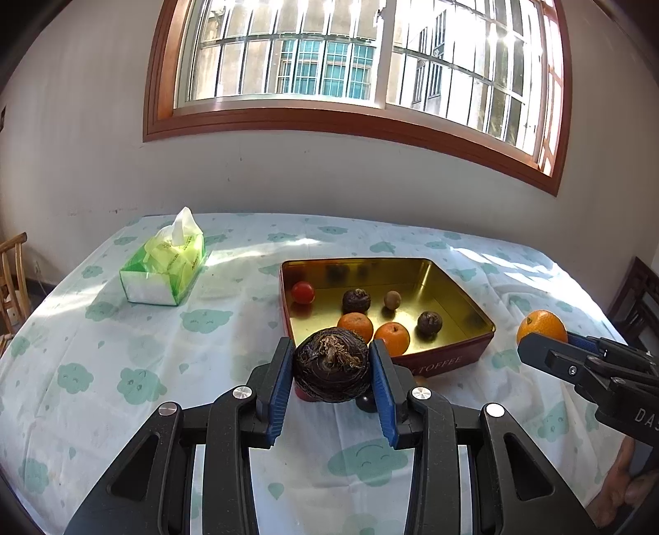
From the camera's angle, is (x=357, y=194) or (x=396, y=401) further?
(x=357, y=194)

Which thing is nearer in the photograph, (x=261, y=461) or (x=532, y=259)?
(x=261, y=461)

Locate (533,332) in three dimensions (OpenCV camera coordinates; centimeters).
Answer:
(11.7, 3.1, 11.0)

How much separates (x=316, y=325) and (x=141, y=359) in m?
0.22

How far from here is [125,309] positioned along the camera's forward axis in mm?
269

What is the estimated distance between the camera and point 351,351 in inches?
4.22

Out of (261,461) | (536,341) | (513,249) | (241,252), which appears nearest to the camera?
(536,341)

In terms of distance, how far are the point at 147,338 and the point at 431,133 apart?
2.637 ft

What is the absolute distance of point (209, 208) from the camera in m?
0.72

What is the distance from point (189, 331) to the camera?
26.4 cm

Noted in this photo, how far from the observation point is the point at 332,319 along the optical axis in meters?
0.32

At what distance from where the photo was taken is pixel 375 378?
10.2cm

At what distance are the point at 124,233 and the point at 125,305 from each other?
323 millimetres

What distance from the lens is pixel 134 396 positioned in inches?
6.86

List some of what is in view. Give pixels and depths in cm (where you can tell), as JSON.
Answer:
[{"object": "table", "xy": [103, 350]}, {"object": "tin", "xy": [474, 321], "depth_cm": 29.2}, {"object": "tissue box", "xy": [165, 272], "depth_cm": 27.6}, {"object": "red fruit", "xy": [303, 292], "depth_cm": 32.3}, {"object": "orange", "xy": [542, 325], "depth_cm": 10.8}]

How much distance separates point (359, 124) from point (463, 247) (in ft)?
1.43

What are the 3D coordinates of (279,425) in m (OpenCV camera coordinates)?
(-0.018, 0.052, 0.077)

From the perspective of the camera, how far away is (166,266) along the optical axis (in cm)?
28.4
